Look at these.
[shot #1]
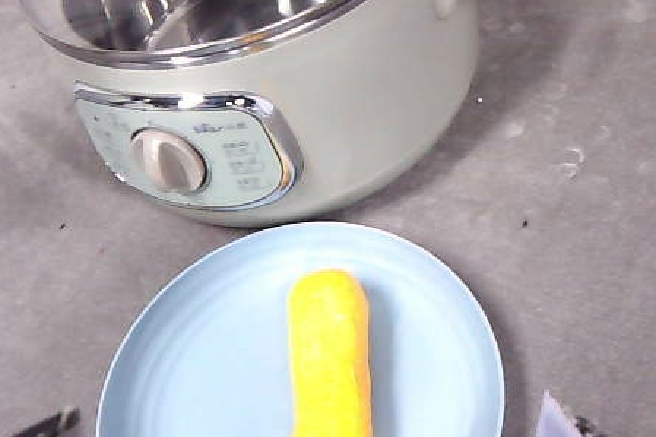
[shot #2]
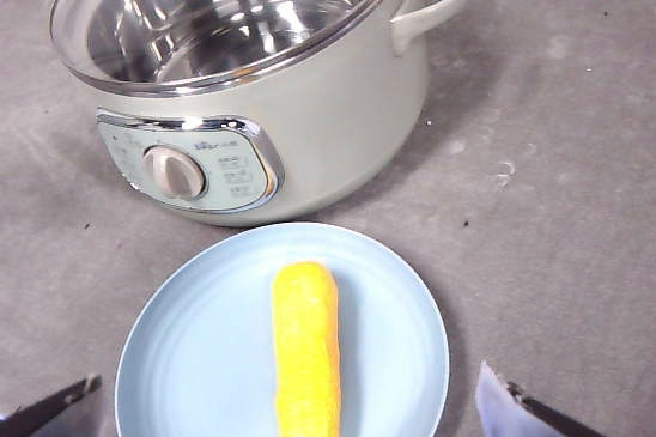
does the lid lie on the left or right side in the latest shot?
left
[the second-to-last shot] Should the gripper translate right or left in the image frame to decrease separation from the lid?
left
